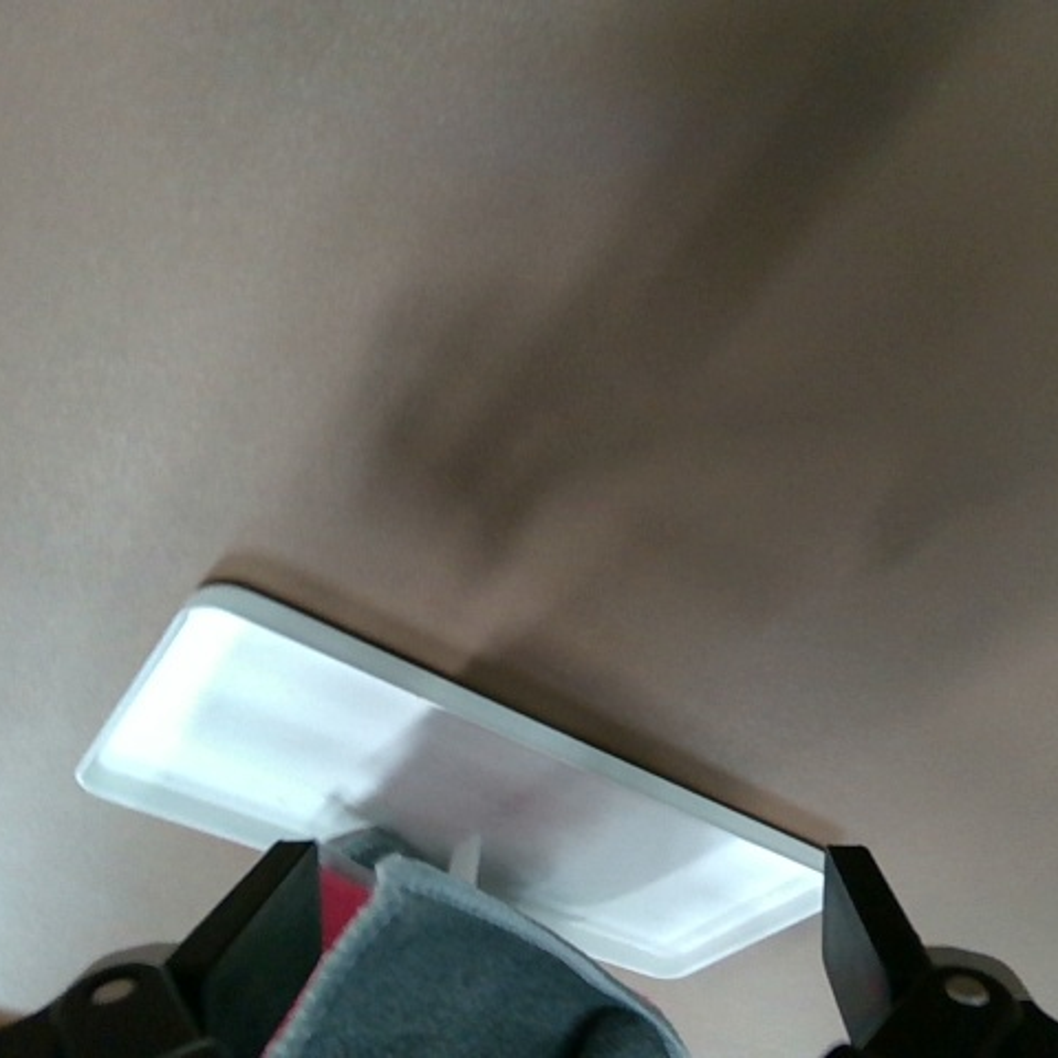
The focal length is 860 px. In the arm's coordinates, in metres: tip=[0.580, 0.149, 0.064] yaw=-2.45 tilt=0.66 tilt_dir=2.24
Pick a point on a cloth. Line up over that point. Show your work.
Cloth: pixel (437, 975)
Going straight down, the gripper lands at: (590, 594)
Error right in the picture ~ -0.033 m
Error up in the picture ~ -0.043 m
Picture right, in the arm's axes = (cos(yaw), sin(yaw)) = (cos(-2.45), sin(-2.45)) = (-0.770, -0.638)
Picture up, in the arm's axes = (-sin(yaw), cos(yaw)) = (0.638, -0.770)
Move = error right * picture right + error up * picture up = -0.033 * (-0.770, -0.638) + (-0.043) * (0.638, -0.770) = (-0.002, 0.054) m
New position = tip + move = (0.580, 0.149) + (-0.002, 0.054) = (0.578, 0.203) m
Distance to move = sqrt((-0.002)**2 + 0.054**2) = 0.054 m
Already lined up (within 0.02 m)? 0.054 >= 0.02, so no
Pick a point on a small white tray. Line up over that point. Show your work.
Small white tray: pixel (265, 726)
Going straight down, the gripper lands at: (590, 594)
Error right in the picture ~ -0.096 m
Error up in the picture ~ -0.050 m
Picture right, in the arm's axes = (cos(yaw), sin(yaw)) = (cos(-2.45), sin(-2.45)) = (-0.770, -0.638)
Picture up, in the arm's axes = (-sin(yaw), cos(yaw)) = (0.638, -0.770)
Move = error right * picture right + error up * picture up = -0.096 * (-0.770, -0.638) + (-0.050) * (0.638, -0.770) = (0.042, 0.100) m
New position = tip + move = (0.580, 0.149) + (0.042, 0.100) = (0.622, 0.249) m
Distance to move = sqrt(0.042**2 + 0.100**2) = 0.108 m
Already lined up (within 0.02 m)? 0.108 >= 0.02, so no
